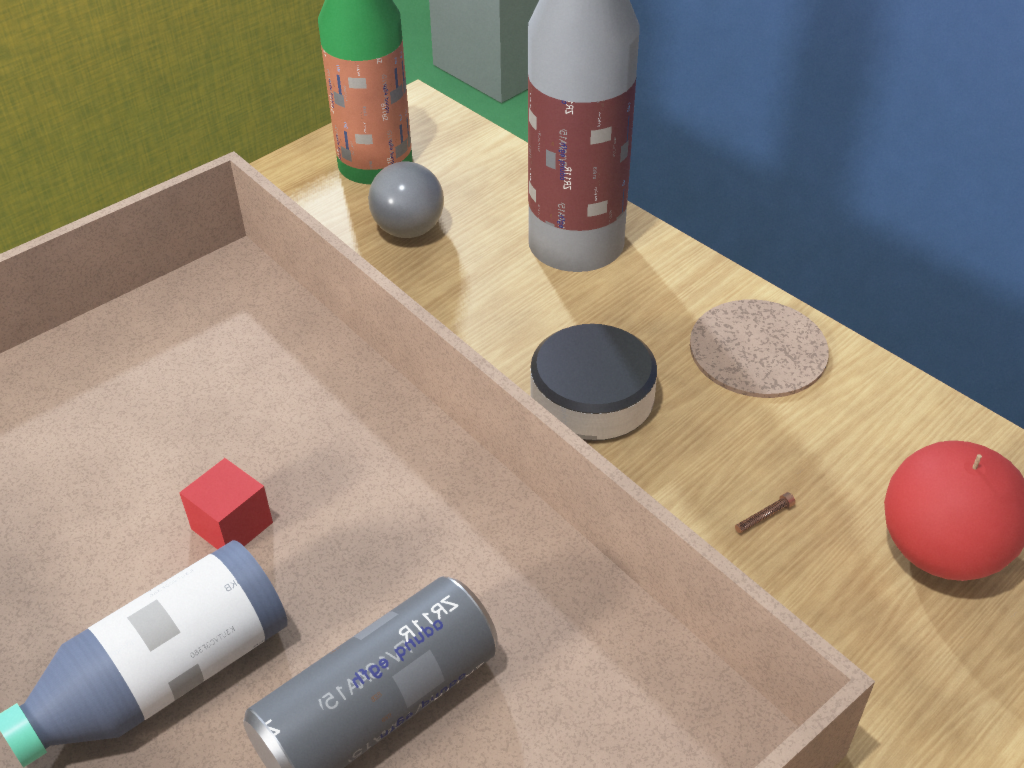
Q1. What's the ball at (406, 199)'s width? I need it in centimeters. Number only.
A1. 5.8

Q2. Give me the depth of the can at (595, 380). I need it in centimeters. Number only.
A2. 79.0

Q3. Guess how far the cube at (226, 505) is from the lens. I need it in centimeters. Number only.
A3. 71.4

